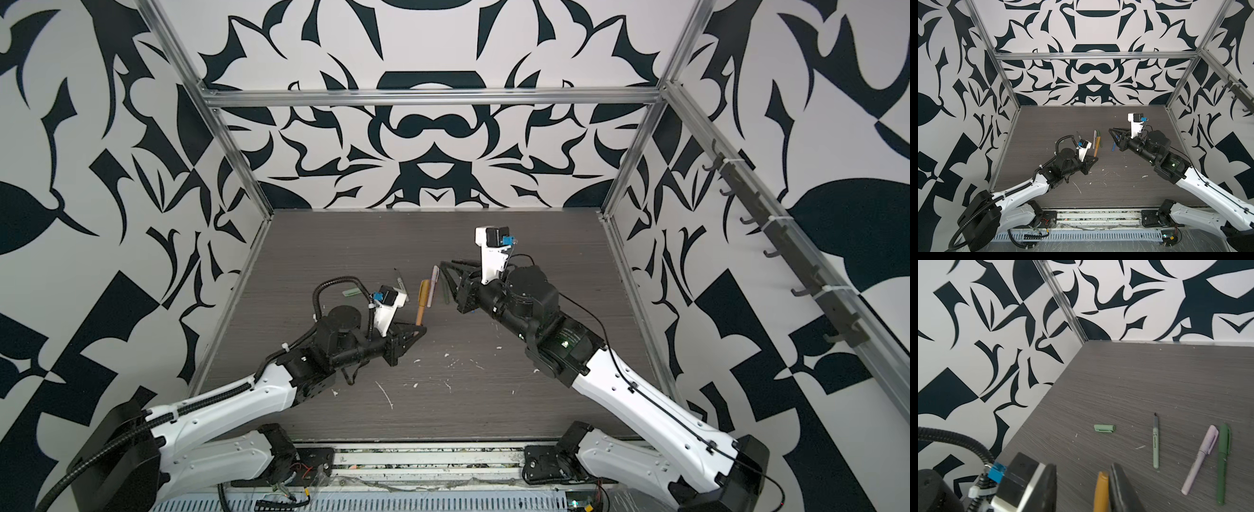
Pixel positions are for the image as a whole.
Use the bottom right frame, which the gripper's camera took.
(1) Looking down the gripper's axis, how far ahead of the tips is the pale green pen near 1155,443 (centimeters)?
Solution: It's 25 centimeters.
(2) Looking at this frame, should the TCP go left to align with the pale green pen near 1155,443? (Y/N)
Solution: N
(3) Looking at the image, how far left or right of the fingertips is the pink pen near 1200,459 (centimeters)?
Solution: It comes to 22 centimeters to the right.
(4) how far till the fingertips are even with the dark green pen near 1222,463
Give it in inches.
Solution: That'd be 7 inches.
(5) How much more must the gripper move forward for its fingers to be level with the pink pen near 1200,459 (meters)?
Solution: That'd be 0.20 meters.
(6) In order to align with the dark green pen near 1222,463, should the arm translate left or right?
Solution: My answer: right.
